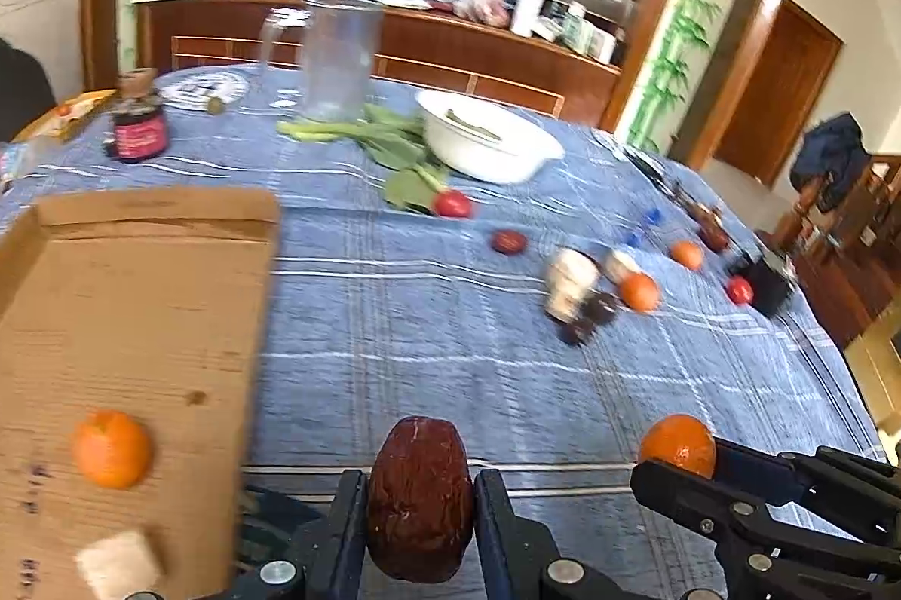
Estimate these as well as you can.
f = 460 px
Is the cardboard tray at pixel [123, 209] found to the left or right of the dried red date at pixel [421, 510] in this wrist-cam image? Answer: Left.
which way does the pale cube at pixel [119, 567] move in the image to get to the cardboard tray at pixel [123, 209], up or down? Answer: Up.
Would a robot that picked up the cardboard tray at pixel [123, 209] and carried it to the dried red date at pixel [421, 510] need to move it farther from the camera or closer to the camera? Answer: Closer.
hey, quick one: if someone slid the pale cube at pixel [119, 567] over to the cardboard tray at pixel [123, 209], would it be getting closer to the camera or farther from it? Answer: Farther.
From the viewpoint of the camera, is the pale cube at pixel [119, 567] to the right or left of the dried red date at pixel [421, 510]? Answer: Left.
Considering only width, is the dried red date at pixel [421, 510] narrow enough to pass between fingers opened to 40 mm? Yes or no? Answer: Yes.
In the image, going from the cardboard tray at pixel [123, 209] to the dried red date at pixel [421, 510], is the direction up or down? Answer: Down.
